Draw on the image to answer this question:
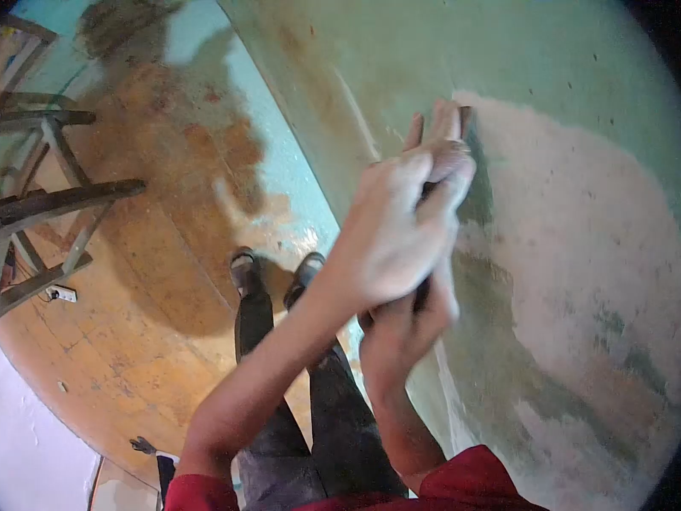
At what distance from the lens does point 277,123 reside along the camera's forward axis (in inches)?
34.87

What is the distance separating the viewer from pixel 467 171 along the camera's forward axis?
15.8cm

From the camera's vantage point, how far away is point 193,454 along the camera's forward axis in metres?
0.180

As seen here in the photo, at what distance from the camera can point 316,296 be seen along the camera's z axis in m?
0.158

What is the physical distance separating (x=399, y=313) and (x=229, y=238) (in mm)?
917

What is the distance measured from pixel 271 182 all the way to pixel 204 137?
327 mm

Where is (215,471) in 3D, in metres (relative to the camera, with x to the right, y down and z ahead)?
(-0.135, 0.241, 0.191)

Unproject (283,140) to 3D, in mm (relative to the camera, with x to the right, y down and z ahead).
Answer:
(-208, -439, 913)

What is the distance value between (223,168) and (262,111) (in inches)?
10.50

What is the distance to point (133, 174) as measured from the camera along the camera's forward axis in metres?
0.754

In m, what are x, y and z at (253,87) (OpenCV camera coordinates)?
(-0.314, -0.647, 0.808)

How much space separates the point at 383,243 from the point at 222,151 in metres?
0.937

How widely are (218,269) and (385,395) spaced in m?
0.950

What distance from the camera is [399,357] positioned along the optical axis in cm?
17.2

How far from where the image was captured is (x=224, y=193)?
2.994 feet

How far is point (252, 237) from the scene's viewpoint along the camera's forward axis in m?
0.992

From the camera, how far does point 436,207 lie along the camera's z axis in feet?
0.489
